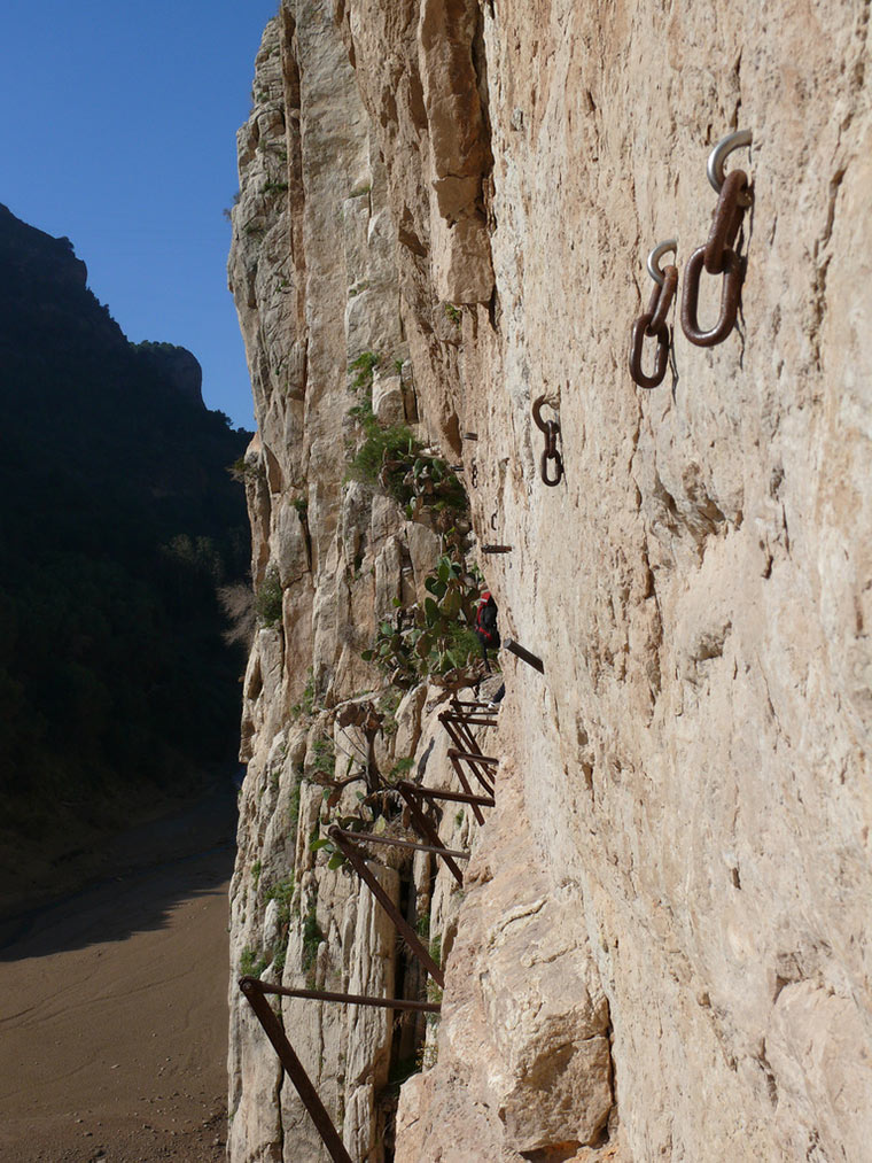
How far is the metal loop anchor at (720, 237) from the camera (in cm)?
125.6
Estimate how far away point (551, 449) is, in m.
2.760
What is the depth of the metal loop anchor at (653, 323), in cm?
155.6
